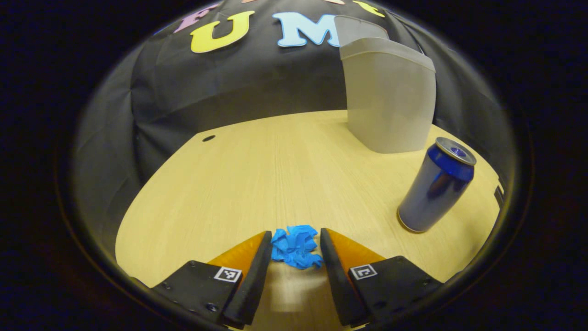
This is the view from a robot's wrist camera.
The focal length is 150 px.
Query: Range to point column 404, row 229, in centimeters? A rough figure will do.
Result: 14cm
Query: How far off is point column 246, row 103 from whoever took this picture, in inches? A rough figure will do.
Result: 25in
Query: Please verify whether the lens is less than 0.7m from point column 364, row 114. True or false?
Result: True
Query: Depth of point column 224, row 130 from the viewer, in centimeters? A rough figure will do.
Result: 57cm
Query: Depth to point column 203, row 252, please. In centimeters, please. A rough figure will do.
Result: 13cm
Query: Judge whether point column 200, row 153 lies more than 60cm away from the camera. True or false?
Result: False
